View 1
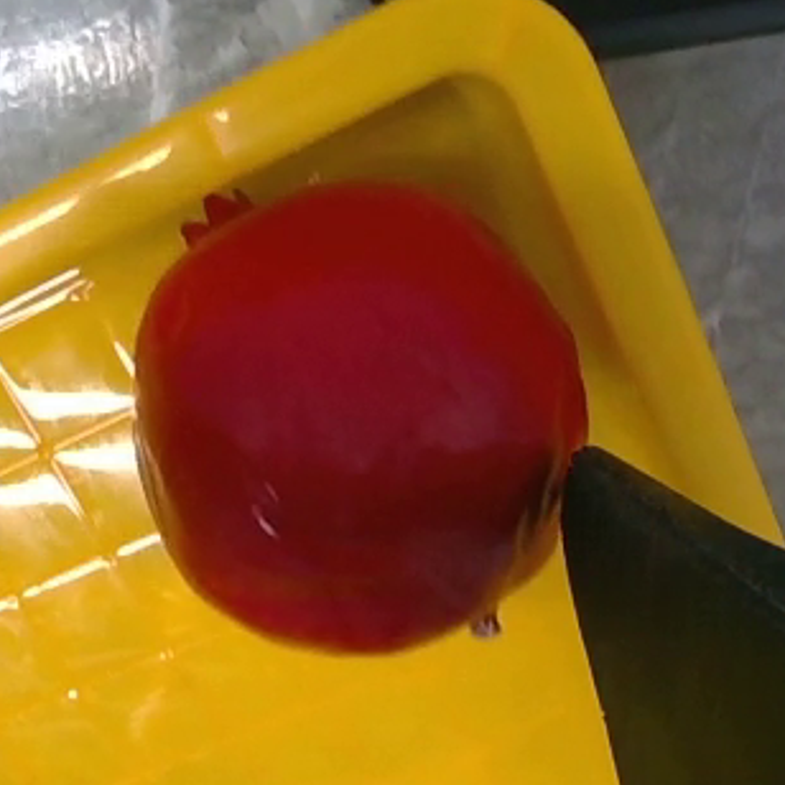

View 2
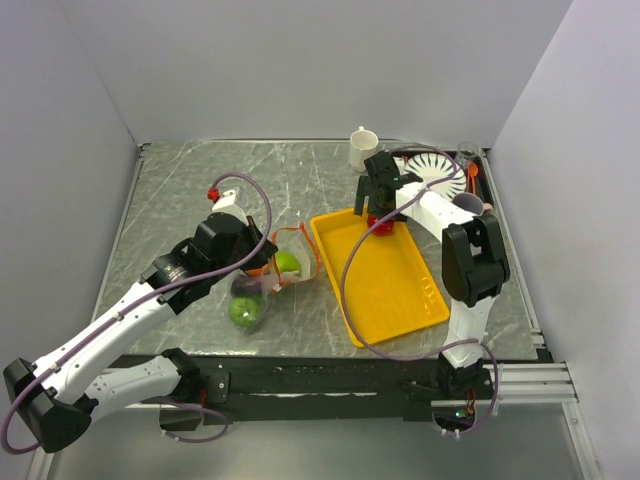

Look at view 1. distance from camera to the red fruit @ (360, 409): 5.4in
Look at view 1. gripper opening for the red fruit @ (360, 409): 2.7in
